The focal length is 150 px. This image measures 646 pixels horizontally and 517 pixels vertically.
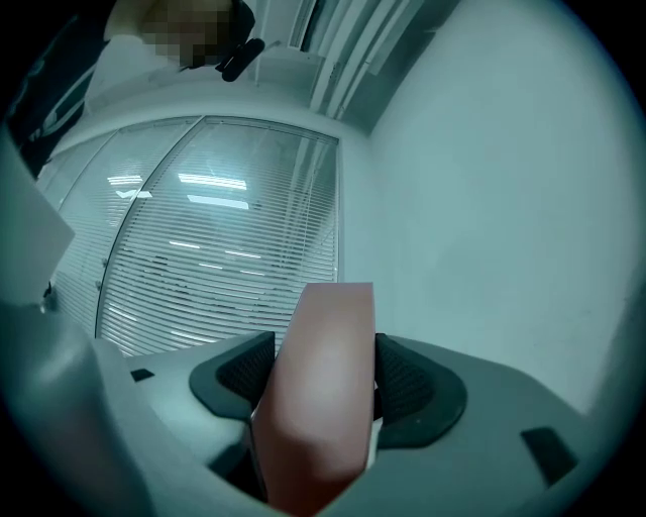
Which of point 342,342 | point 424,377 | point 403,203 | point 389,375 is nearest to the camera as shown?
point 424,377

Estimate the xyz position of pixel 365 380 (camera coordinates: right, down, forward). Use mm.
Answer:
(22, 63, 66)

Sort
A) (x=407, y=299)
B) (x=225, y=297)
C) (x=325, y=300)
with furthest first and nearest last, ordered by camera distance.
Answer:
(x=407, y=299)
(x=225, y=297)
(x=325, y=300)

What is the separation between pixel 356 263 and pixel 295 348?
0.61m

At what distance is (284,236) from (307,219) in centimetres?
15.0

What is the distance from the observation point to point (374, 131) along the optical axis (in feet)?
3.46

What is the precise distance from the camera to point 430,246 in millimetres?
525

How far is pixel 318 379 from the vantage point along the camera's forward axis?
0.07m

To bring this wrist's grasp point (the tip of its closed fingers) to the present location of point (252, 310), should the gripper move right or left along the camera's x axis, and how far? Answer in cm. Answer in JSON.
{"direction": "left", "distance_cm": 26.0}

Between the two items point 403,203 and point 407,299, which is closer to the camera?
point 407,299

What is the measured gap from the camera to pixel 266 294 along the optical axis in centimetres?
56.0

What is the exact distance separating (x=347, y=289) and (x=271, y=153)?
3.251 ft

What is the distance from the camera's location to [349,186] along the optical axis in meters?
0.83

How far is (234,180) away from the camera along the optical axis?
0.66 metres

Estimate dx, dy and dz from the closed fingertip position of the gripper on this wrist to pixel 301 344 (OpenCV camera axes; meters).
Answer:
(-0.007, -0.001, -0.021)

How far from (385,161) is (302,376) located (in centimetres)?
116.7

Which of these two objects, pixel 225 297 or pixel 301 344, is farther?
pixel 225 297

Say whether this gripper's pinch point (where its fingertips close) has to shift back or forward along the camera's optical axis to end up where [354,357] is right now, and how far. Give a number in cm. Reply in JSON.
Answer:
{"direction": "back", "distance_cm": 3.0}

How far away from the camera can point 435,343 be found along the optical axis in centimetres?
42.6

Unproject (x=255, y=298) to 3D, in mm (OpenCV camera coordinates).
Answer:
(-260, 150, 540)

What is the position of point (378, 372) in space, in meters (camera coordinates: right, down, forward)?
(0.032, 0.067, 0.075)

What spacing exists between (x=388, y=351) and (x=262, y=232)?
2.147ft

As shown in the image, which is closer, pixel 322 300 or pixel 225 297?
pixel 322 300

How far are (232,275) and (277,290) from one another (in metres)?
0.18

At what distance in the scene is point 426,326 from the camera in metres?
0.48

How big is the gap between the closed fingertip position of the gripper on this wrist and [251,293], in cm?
51.7

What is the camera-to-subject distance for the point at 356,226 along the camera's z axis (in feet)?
2.43
